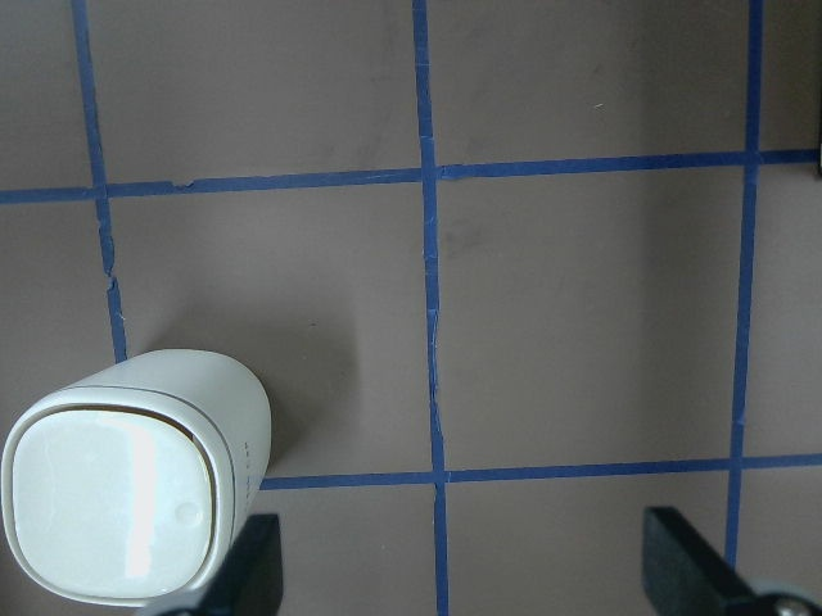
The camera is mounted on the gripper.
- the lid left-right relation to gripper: left
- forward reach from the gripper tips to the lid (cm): 16.9
